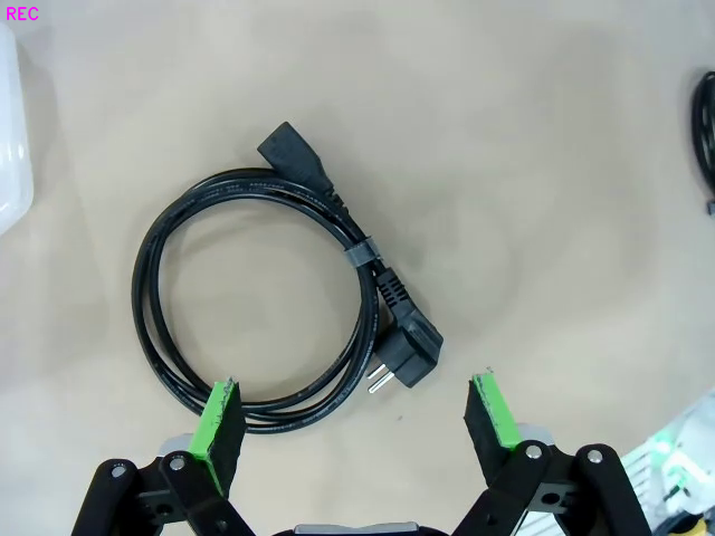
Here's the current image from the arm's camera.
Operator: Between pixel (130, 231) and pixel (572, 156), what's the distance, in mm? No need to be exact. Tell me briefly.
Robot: Estimated: 300mm.
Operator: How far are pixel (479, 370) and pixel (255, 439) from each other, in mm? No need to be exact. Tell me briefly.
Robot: Roughly 157mm in a straight line.
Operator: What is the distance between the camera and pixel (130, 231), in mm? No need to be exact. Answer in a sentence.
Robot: Pixel (130, 231) sits about 228mm away.
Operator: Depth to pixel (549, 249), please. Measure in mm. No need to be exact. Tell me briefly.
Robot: Estimated at 253mm.
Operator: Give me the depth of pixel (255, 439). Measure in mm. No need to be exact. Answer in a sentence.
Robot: Pixel (255, 439) sits about 249mm away.
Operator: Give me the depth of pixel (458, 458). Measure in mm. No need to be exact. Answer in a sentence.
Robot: Pixel (458, 458) sits about 264mm away.
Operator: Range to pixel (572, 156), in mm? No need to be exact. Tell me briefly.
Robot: Around 247mm.
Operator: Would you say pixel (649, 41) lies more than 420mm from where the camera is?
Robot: no
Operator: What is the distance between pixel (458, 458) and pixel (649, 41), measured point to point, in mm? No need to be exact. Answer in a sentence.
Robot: I get 384mm.
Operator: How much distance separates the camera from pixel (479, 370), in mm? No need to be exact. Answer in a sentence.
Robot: I'd estimate 257mm.
